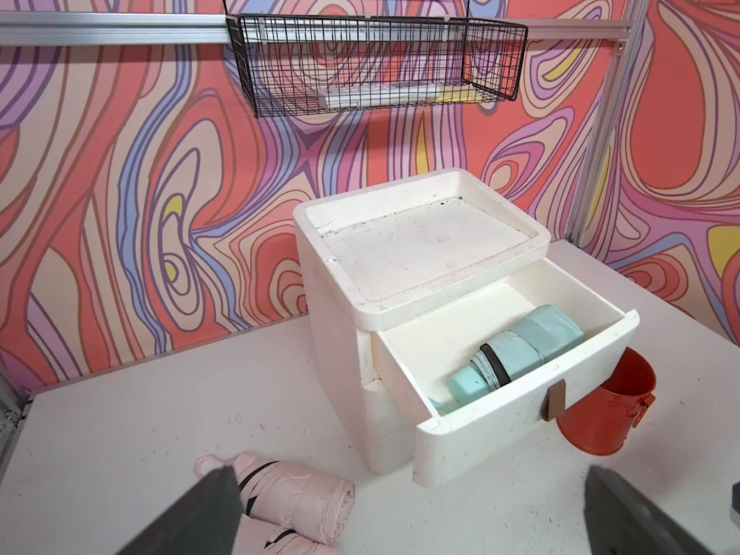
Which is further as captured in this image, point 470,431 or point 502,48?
point 502,48

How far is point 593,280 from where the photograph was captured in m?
0.776

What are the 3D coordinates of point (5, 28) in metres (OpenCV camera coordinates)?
(-0.389, -0.251, 0.445)

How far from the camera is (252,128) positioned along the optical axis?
0.603 metres

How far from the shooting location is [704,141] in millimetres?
638

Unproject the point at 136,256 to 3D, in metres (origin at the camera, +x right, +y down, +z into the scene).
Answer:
(-0.362, -0.030, 0.624)

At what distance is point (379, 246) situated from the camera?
44.9cm

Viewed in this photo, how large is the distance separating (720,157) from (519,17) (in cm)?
44.4

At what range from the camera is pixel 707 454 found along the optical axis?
0.448m

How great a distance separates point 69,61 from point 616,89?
969 mm

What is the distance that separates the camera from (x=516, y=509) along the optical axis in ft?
1.382

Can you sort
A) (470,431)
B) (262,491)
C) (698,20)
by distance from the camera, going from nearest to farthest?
1. (470,431)
2. (262,491)
3. (698,20)

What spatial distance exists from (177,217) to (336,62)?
0.342m

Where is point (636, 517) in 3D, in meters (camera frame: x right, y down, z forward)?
(0.054, 0.046, 0.069)

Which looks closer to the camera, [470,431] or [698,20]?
[470,431]

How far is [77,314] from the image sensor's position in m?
0.631

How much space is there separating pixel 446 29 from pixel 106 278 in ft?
2.136

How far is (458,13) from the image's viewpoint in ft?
2.040

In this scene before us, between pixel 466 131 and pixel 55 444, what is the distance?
0.817m

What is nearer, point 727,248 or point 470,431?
point 470,431

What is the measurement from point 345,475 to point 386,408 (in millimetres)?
137

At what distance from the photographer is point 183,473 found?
50.1 cm

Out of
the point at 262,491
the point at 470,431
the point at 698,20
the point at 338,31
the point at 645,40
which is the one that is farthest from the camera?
the point at 645,40
